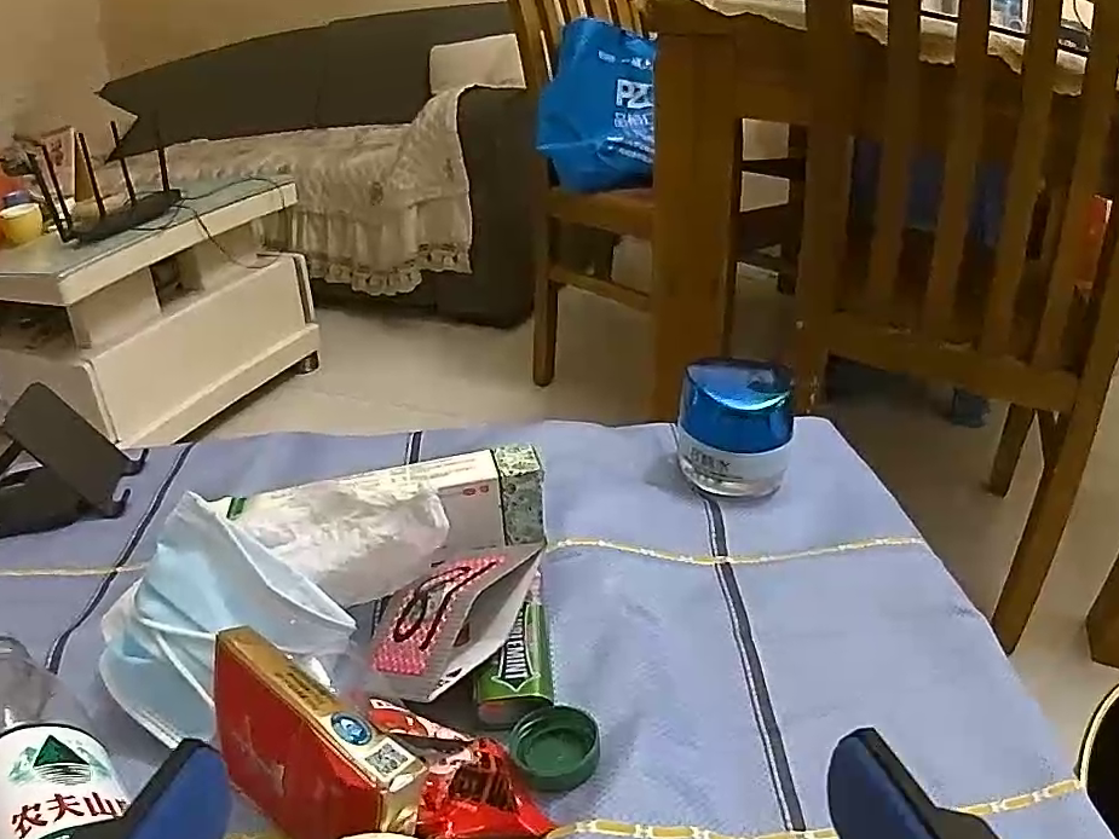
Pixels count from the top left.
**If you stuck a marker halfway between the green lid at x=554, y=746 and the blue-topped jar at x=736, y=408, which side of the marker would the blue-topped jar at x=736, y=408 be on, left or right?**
right

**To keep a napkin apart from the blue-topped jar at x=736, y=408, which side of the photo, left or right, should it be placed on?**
left

